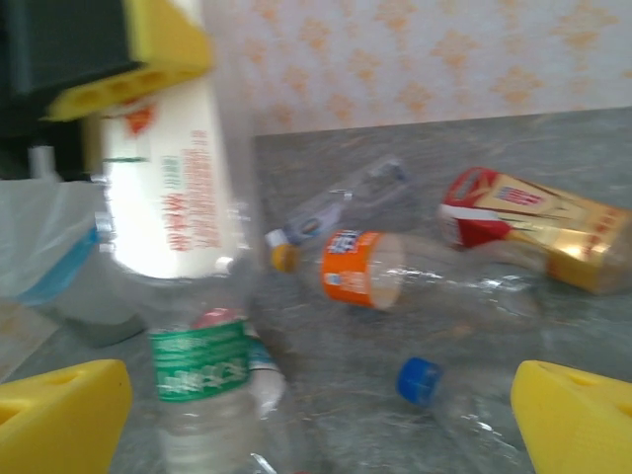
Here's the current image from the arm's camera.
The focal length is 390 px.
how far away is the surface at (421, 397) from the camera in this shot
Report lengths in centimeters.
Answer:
25.5 centimetres, roughly.
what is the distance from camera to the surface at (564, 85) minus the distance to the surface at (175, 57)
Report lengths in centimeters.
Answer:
It's 33.1 centimetres farther away.
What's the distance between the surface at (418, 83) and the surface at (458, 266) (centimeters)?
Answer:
Estimated: 37.2 centimetres.
